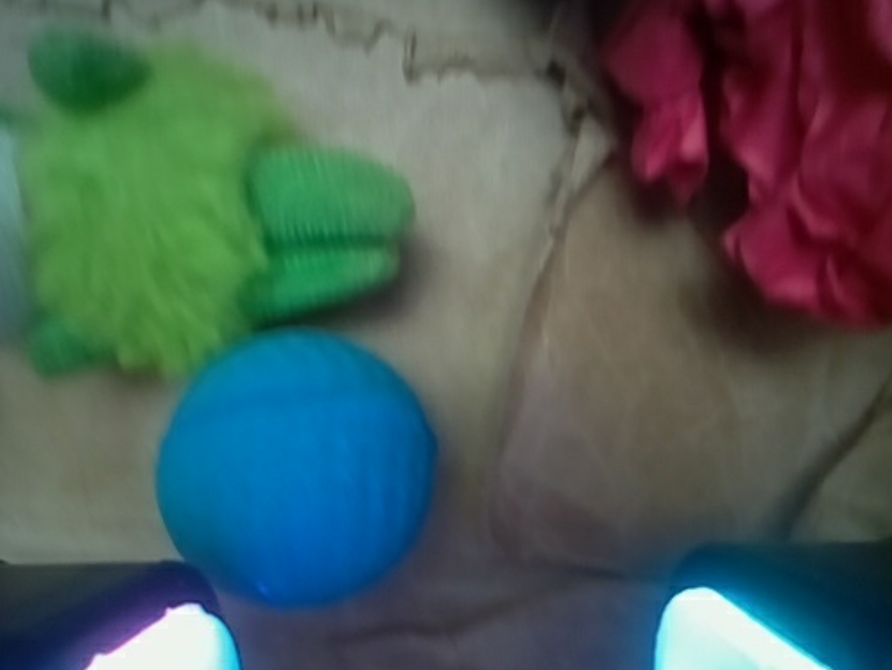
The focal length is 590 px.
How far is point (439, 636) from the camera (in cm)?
10.9
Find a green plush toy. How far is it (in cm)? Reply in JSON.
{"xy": [154, 219], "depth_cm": 7.4}
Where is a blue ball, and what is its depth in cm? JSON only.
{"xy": [298, 466], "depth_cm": 7.7}
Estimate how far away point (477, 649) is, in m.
0.11
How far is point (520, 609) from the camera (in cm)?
10.8
